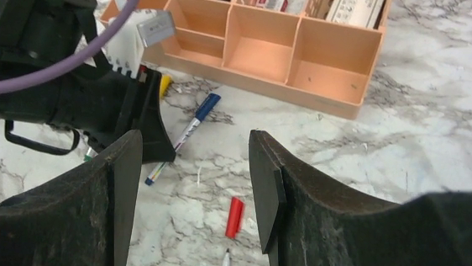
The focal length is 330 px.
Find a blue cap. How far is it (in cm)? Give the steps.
Pixel: (212, 100)
Endpoints: (196, 118), (216, 94)
Apparent size = sqrt((216 - 196)^2 + (118 - 94)^2) = 31 px
Actual size ≈ 3.9 cm
Distance = focal length * actual size / apparent size = 330 * 3.9 / 31 = 41.5 cm
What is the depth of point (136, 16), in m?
0.31
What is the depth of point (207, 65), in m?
0.41
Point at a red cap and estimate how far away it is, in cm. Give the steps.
Pixel: (238, 205)
Endpoints: (231, 237), (238, 199)
Apparent size = sqrt((238 - 231)^2 + (237 - 199)^2) = 39 px
Actual size ≈ 4.1 cm
Distance = focal length * actual size / apparent size = 330 * 4.1 / 39 = 34.7 cm
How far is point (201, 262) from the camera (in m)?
0.35
